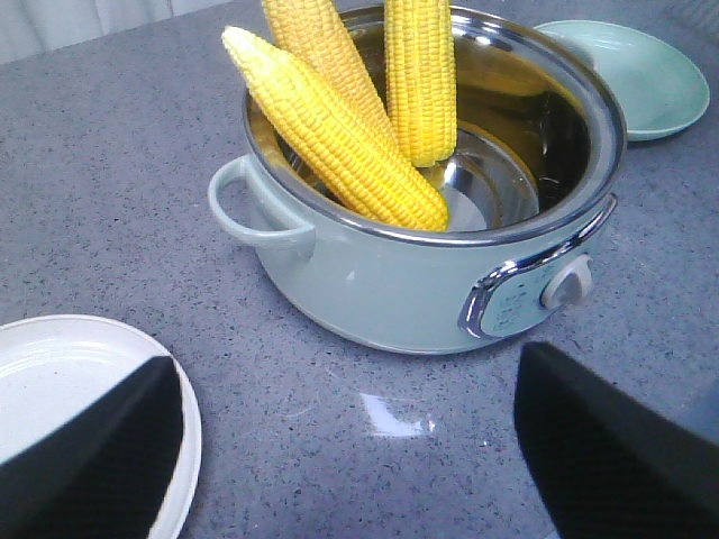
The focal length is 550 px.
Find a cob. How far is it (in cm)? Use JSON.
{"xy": [357, 162], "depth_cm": 34.2}
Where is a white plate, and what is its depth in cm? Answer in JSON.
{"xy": [61, 359], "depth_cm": 36.9}
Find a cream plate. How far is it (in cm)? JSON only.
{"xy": [660, 90], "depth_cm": 59.8}
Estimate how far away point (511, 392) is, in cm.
38.0
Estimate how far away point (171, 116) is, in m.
0.557
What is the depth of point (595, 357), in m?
0.403
